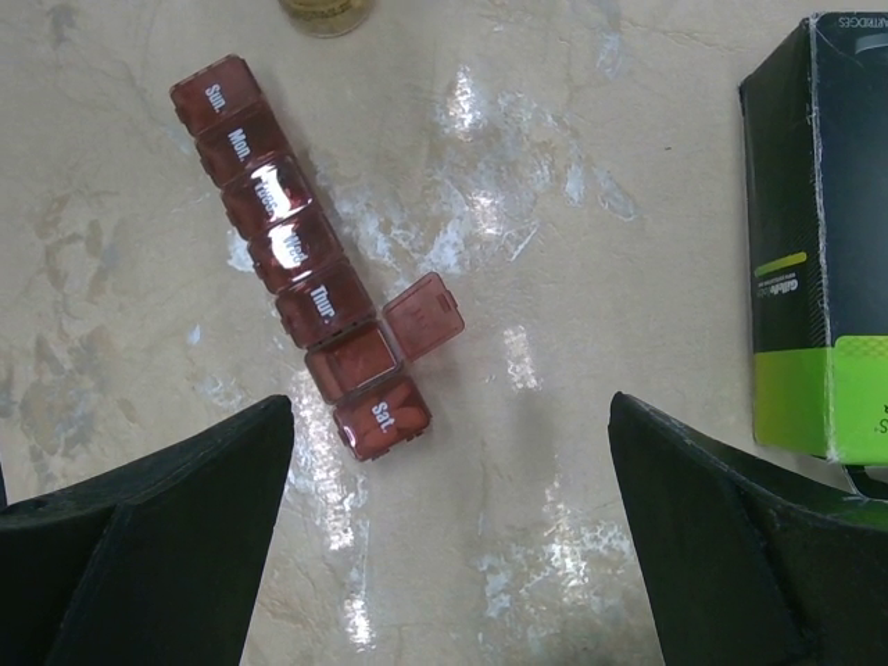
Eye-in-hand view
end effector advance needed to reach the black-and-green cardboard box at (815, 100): 13.2 centimeters
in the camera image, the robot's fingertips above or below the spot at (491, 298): below
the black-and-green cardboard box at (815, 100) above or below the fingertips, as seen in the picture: above
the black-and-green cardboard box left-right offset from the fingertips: 14.7 centimeters to the right
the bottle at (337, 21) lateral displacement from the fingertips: 6.0 centimeters to the left
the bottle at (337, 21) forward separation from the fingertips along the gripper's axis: 22.4 centimeters
